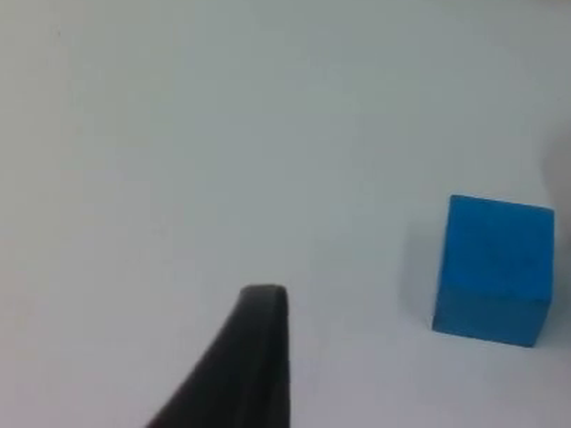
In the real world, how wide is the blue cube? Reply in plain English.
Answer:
4.8cm wide.
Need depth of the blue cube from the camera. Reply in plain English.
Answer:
I'd estimate 38.4cm.
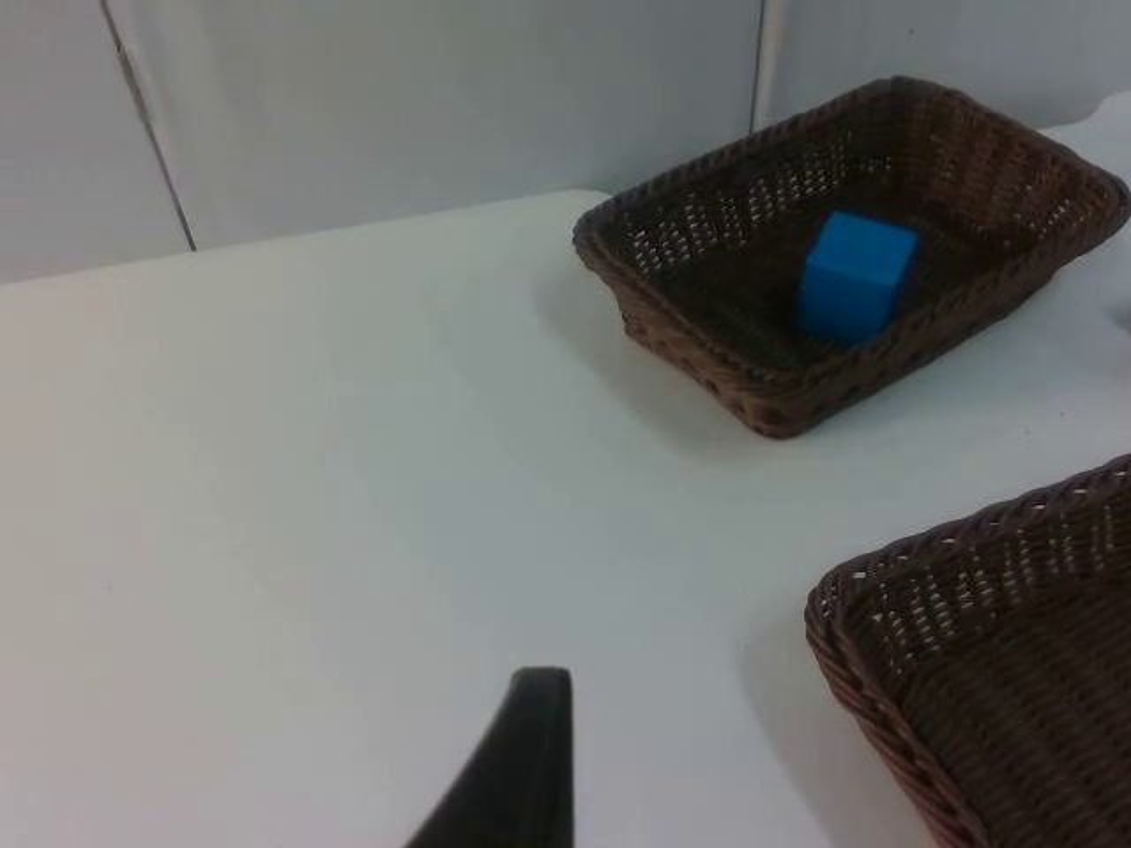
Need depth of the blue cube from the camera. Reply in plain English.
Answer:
I'd estimate 59.6cm.
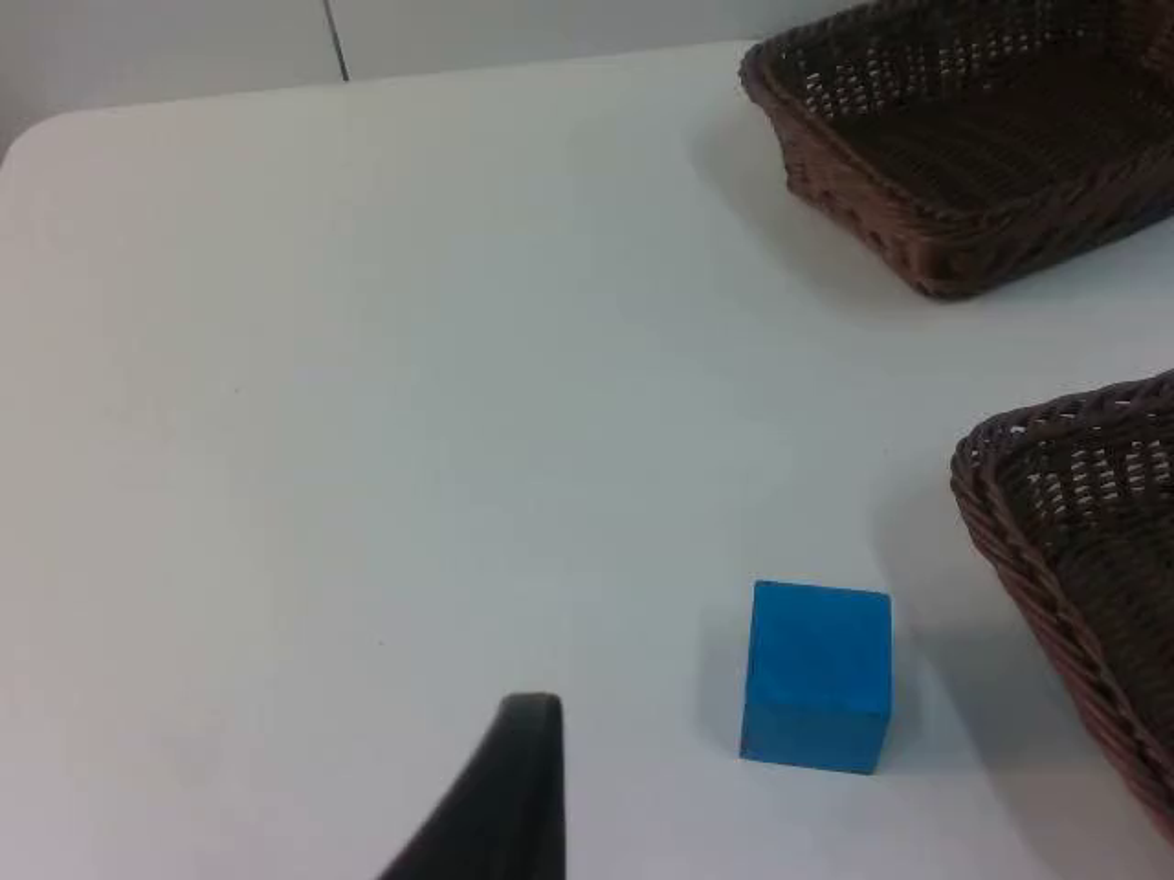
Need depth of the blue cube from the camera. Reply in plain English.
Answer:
I'd estimate 39.6cm.
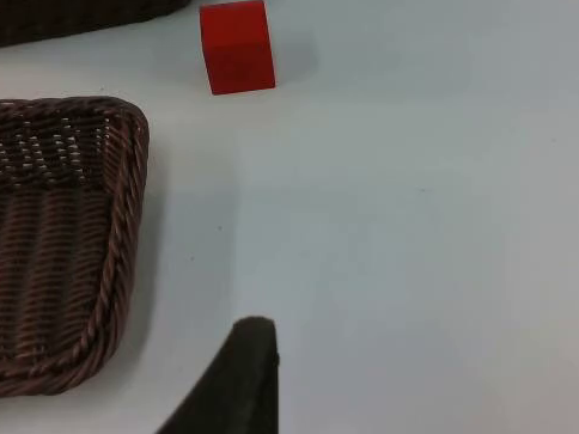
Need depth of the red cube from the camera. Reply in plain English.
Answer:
I'd estimate 53.4cm.
